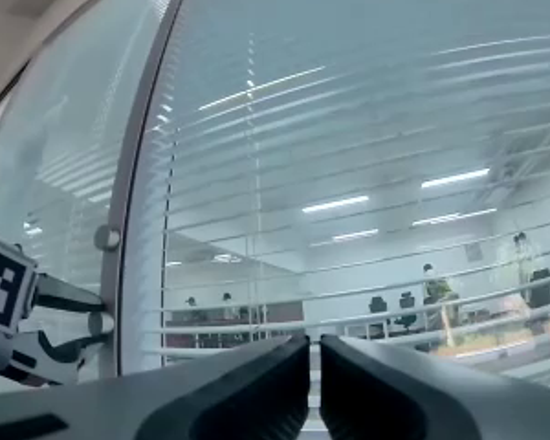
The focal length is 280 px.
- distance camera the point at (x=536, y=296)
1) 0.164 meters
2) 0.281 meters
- 1)
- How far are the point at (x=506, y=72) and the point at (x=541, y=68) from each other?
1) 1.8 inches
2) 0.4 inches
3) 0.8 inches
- 1)
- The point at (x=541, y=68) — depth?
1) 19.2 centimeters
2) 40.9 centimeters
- 1)
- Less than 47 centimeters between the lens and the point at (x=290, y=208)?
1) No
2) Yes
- 2)
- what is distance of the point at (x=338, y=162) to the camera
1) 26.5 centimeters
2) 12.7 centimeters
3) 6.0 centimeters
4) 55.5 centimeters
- 1)
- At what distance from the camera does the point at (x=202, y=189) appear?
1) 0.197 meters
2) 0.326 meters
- 2)
